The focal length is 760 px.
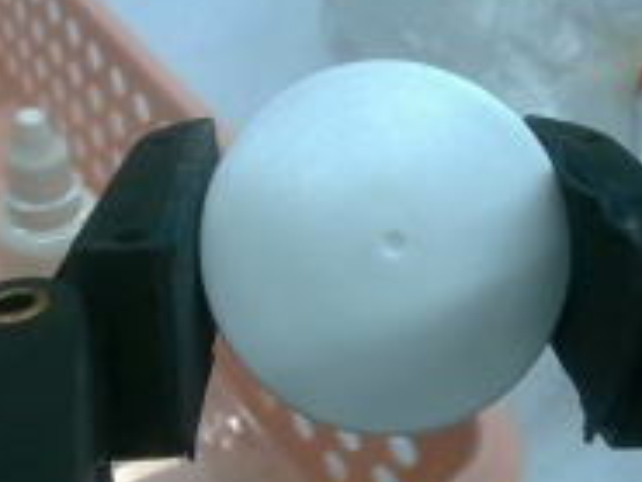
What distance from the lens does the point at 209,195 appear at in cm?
7.8

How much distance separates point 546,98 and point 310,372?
1.053ft

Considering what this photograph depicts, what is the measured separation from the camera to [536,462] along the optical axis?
234mm

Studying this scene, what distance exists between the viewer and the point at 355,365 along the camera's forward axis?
0.246 feet

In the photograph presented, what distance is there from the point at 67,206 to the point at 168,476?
8.1cm

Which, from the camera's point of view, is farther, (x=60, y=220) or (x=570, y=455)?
(x=570, y=455)

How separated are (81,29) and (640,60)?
0.300m

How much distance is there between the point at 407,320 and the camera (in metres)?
0.074

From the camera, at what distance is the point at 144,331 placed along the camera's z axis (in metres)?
0.067

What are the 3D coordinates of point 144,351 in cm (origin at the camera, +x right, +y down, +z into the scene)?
(-1.6, 1.0, 6.7)

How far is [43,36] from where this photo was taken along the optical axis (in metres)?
0.265

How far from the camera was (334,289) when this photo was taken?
74 millimetres

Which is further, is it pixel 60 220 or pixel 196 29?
pixel 196 29

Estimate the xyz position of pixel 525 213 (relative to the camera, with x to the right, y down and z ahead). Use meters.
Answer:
(0.020, -0.003, 0.075)

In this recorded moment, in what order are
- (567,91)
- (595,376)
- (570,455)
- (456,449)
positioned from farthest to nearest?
(567,91) → (570,455) → (456,449) → (595,376)

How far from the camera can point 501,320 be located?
7.4 centimetres
